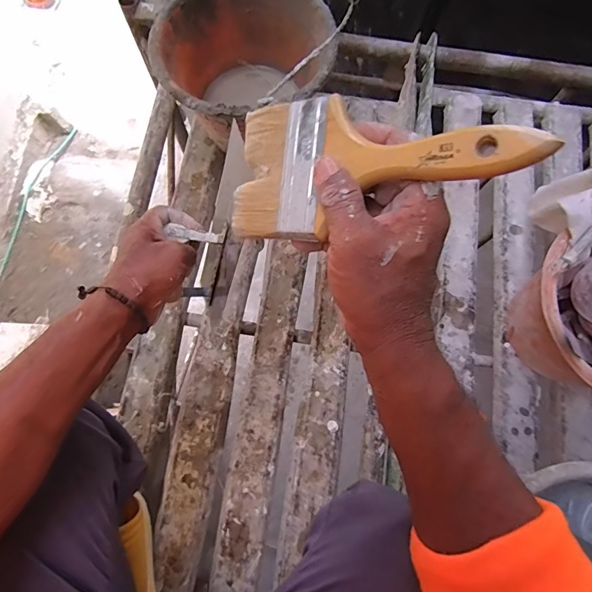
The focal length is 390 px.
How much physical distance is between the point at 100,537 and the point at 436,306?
0.61m

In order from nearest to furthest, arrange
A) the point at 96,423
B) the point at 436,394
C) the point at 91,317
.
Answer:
the point at 436,394 < the point at 91,317 < the point at 96,423

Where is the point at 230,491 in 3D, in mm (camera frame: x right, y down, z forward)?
(-105, 312, 624)

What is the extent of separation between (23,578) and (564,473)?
0.56 meters

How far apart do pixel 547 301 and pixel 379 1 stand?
2214 millimetres

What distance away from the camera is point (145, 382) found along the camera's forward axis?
26.17 inches

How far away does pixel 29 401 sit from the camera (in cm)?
28.4

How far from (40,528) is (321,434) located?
0.41m

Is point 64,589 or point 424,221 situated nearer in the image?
point 424,221

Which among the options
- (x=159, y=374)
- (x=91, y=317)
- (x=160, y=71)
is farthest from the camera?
(x=159, y=374)

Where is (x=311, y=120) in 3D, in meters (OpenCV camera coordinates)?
(0.010, -0.121, 0.270)

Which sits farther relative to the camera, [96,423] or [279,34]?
[279,34]

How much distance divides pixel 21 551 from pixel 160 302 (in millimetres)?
228

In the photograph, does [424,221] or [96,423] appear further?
[96,423]

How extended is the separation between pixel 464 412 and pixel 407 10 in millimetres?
2512

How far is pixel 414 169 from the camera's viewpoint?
23.2 cm

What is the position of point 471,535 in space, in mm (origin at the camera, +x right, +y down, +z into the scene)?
(98, 134, 218)

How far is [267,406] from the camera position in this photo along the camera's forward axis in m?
0.66

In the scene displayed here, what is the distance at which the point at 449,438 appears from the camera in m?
0.23

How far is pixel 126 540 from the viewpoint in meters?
0.42

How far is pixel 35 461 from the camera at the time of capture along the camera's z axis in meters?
0.29

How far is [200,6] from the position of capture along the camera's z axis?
650 mm

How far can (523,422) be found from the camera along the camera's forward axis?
66.3 centimetres
